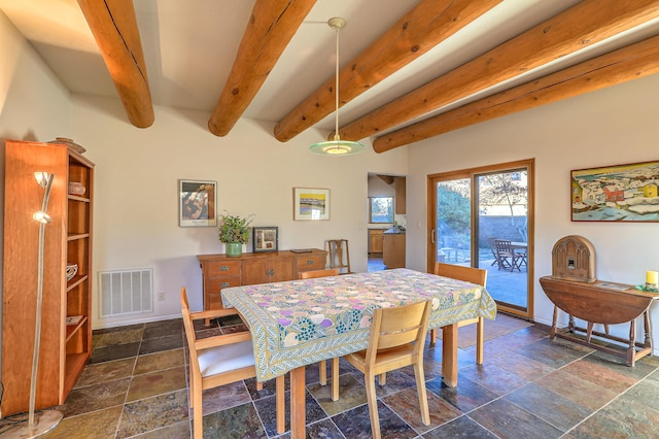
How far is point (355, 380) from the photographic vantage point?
2.43m

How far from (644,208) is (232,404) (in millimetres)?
3955

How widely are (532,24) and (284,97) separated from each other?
237cm

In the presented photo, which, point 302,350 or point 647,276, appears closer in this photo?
point 302,350

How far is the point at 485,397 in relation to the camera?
2203mm

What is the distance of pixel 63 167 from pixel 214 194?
6.58 ft

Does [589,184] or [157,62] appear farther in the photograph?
[589,184]

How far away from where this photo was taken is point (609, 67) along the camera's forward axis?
2514 mm

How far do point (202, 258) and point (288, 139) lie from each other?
1957 mm

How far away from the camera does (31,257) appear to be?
1990 mm

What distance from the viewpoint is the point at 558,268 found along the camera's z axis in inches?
132

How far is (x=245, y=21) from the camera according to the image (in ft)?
7.09

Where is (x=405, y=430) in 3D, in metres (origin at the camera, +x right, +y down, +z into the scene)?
(0.46, 1.28, 1.86)

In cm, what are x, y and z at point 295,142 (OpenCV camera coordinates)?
(-52, -115, 459)

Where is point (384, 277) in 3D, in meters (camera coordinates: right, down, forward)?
(0.49, 0.51, 2.71)

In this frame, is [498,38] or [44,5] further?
[498,38]

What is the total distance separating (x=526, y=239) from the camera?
155 inches

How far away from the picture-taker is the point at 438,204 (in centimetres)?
515

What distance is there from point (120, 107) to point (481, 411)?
460 cm

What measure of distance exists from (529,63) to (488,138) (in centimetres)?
211

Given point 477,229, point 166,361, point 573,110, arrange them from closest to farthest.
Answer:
point 166,361 → point 573,110 → point 477,229

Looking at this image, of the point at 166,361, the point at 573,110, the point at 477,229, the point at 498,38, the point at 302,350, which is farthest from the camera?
the point at 477,229

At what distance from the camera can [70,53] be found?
2551mm
